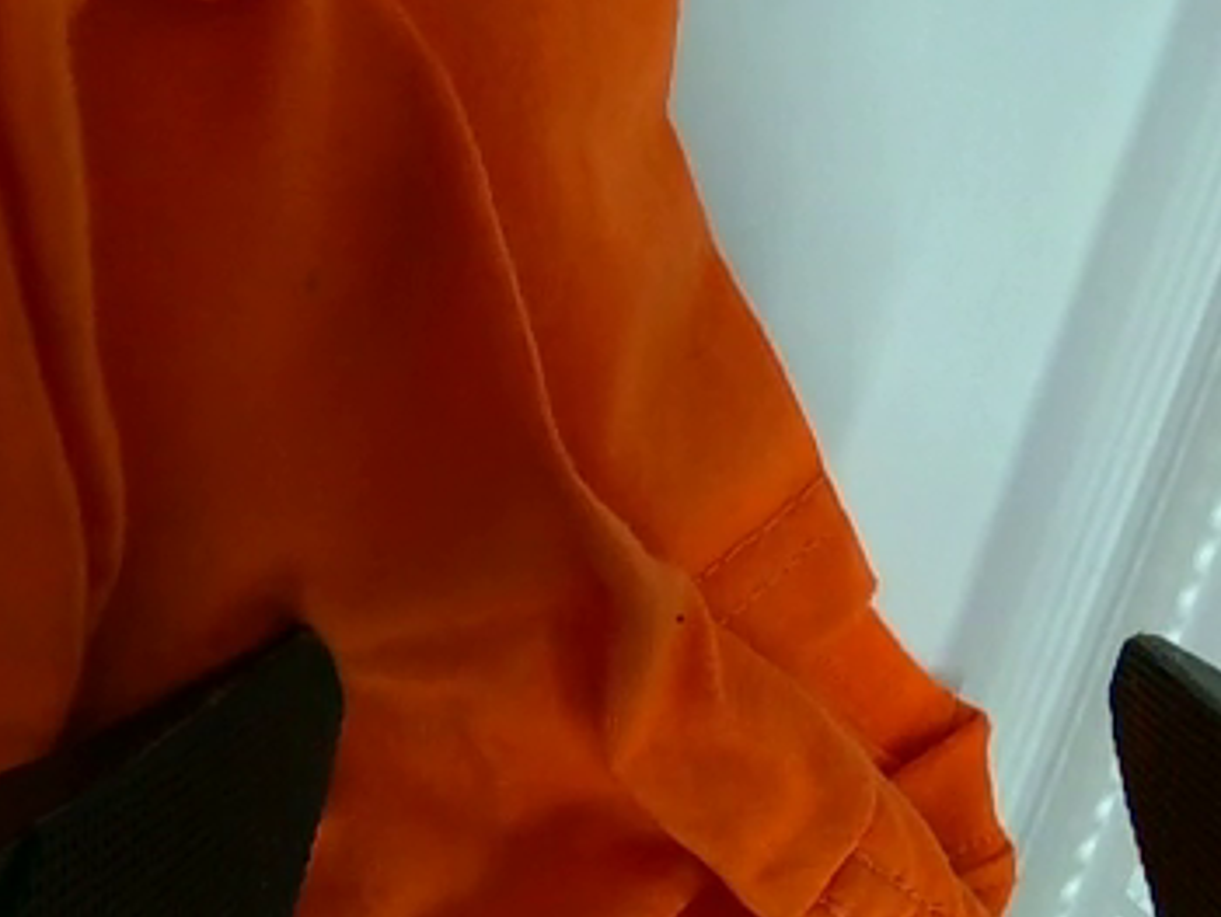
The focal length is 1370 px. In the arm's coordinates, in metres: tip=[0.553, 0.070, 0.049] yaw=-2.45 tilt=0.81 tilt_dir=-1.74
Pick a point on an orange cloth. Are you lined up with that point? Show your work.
Orange cloth: pixel (162, 242)
Going straight down, the gripper lands at: (675, 624)
Gap right in the image ~ -0.046 m
Gap up in the image ~ 0.047 m
Image right, in the arm's axes = (cos(yaw), sin(yaw)) = (cos(-2.45), sin(-2.45)) = (-0.770, -0.638)
Image up, in the arm's axes = (-sin(yaw), cos(yaw)) = (0.638, -0.770)
Move = gap right * image right + gap up * image up = -0.046 * (-0.770, -0.638) + 0.047 * (0.638, -0.770) = (0.065, -0.007) m
Target = tip + move = (0.553, 0.070) + (0.065, -0.007) = (0.618, 0.063) m
Length of the move = sqrt(0.065**2 + (-0.007)**2) = 0.065 m
Lined up (within 0.02 m)? 0.065 >= 0.02, so no
